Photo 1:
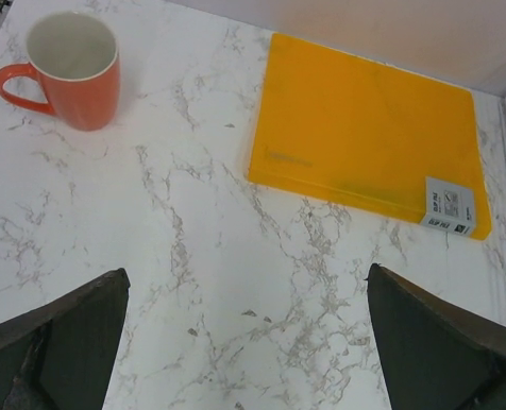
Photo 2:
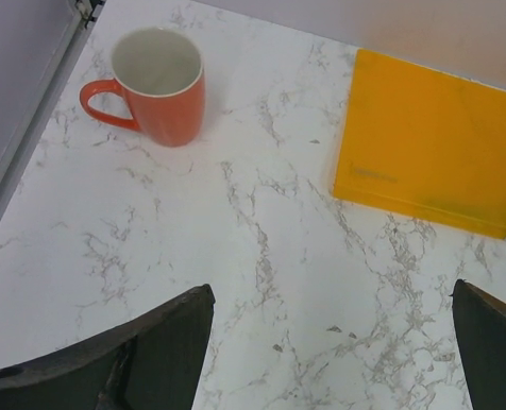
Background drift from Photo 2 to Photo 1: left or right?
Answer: Left
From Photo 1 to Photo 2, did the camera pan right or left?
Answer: Left
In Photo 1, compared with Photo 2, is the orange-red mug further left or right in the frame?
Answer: Left
